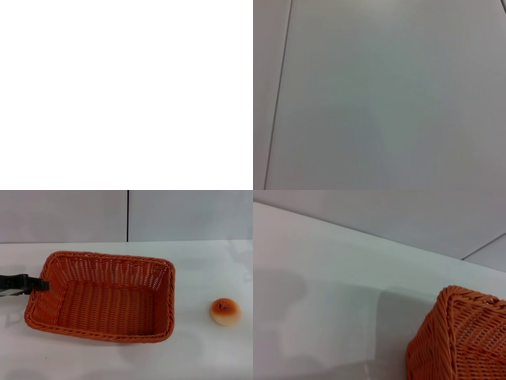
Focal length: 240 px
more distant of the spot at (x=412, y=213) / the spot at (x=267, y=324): the spot at (x=412, y=213)
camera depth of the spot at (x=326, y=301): 31.4 cm
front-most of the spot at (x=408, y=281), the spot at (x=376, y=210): the spot at (x=376, y=210)
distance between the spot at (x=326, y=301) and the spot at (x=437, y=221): 20.0 cm
